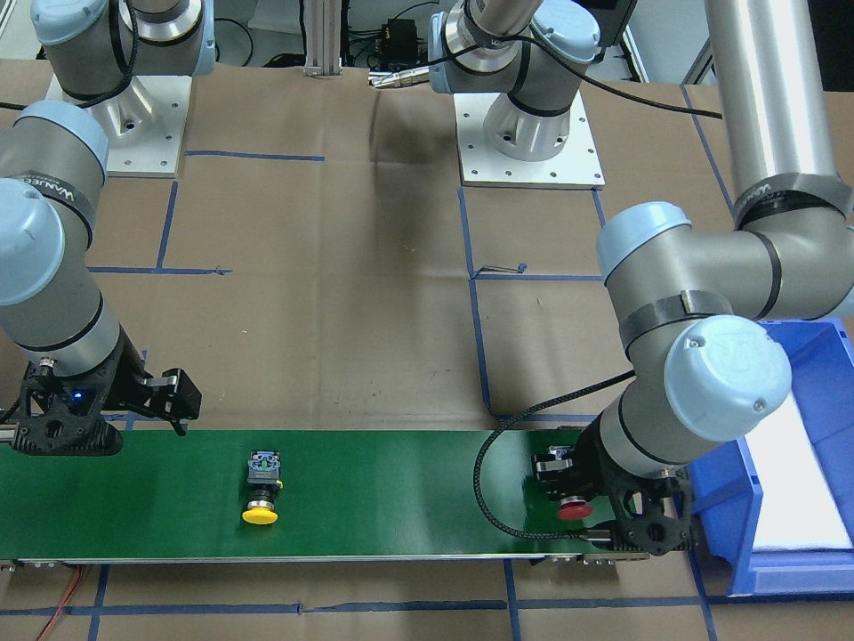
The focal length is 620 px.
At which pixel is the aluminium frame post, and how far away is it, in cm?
(323, 19), 108.8 cm
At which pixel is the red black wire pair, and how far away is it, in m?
(78, 571), 0.734 m
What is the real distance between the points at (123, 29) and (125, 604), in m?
0.78
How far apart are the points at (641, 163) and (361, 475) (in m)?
0.80
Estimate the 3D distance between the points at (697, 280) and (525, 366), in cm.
45.5
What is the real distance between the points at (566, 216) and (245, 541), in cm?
73.3
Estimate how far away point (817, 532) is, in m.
0.78
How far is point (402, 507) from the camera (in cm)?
73.3
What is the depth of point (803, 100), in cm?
50.1
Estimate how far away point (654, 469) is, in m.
0.50
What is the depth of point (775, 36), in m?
0.51
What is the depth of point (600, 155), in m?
1.13
